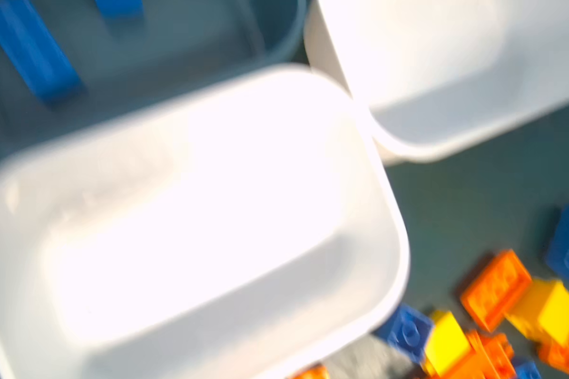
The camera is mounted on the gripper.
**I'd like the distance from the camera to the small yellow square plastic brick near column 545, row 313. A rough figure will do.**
About 27 centimeters from the camera.

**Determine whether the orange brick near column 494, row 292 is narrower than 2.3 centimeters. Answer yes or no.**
No

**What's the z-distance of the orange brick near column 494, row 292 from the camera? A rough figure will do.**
Somewhere near 29 centimeters.

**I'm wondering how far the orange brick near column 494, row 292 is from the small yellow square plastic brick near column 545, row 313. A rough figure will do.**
Roughly 4 centimeters.

